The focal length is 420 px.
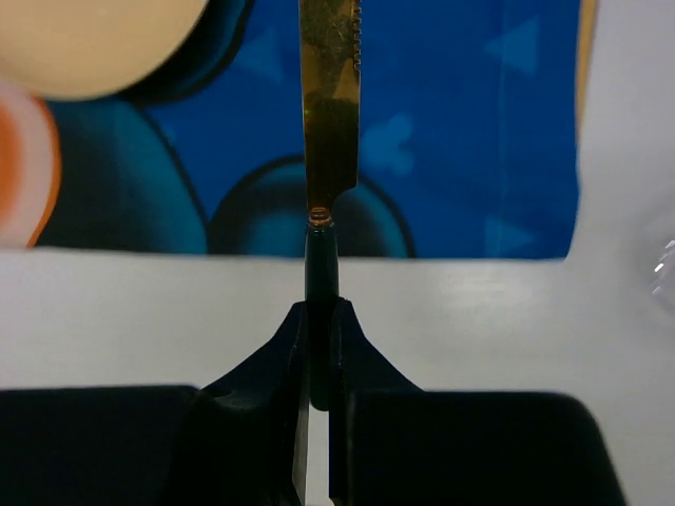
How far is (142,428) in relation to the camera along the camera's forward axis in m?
0.032

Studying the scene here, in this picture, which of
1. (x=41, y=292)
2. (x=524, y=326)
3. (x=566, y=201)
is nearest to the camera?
(x=566, y=201)

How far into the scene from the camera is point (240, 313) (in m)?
0.302

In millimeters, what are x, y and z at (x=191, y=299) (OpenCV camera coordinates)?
(-108, 32, 303)

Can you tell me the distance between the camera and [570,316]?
27.9cm

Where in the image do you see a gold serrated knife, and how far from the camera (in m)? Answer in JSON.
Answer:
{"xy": [329, 127], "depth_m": 0.122}

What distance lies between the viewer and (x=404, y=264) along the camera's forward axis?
0.282 meters

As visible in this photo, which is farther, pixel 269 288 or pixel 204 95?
pixel 269 288

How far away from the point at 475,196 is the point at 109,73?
244mm

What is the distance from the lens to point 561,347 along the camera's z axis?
0.934 ft

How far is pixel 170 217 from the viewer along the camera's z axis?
0.287 metres

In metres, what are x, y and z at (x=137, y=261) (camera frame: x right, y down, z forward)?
(-0.146, 0.004, 0.300)

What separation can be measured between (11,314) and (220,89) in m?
0.242

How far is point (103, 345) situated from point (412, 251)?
0.804ft

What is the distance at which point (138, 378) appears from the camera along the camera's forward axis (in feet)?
1.061

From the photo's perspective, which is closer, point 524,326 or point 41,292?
point 524,326

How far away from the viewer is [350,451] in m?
0.032

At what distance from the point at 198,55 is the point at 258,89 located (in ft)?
0.142
